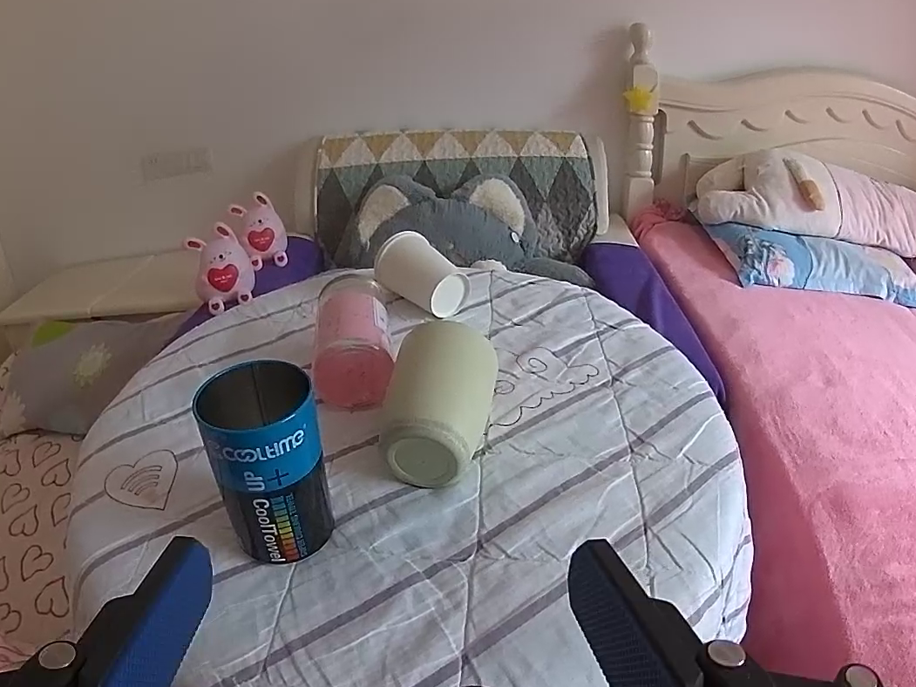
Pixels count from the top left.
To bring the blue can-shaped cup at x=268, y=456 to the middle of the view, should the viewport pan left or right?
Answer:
Left
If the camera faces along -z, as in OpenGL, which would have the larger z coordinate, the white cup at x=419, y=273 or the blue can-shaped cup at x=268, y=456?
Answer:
The blue can-shaped cup
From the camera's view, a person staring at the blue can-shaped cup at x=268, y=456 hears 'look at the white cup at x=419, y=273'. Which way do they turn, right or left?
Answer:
Right
